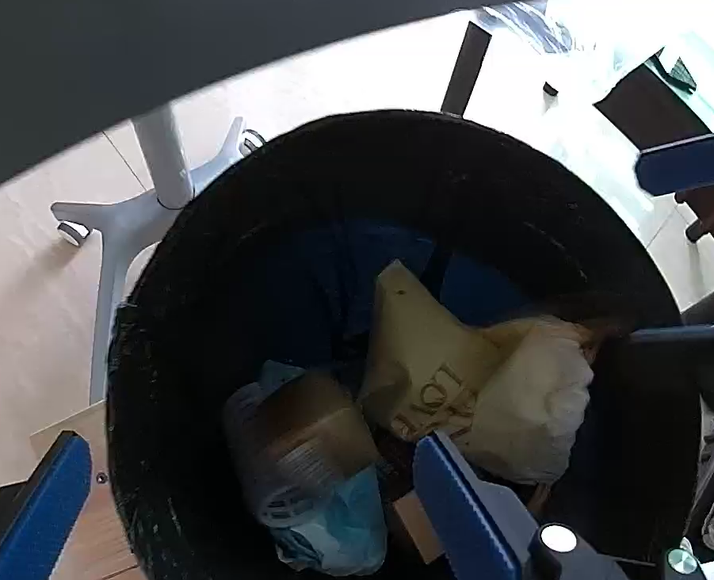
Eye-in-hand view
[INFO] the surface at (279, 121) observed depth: 1077 mm
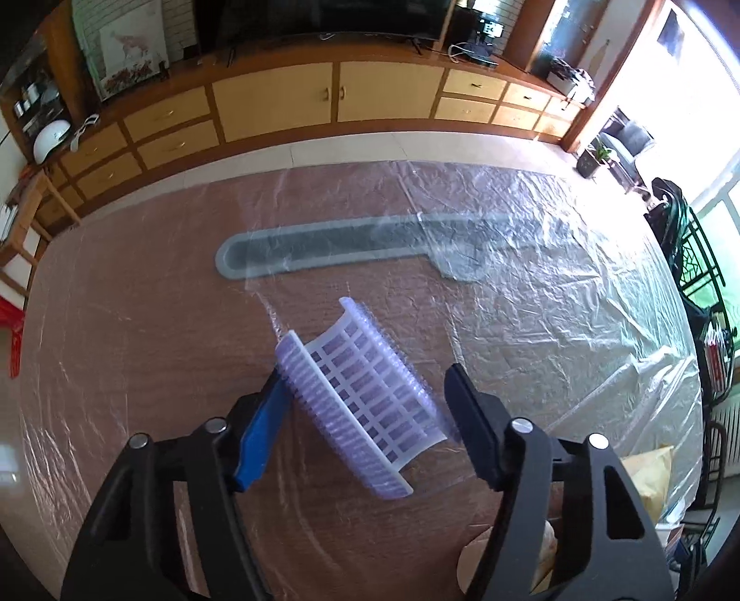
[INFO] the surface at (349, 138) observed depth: 1333 mm
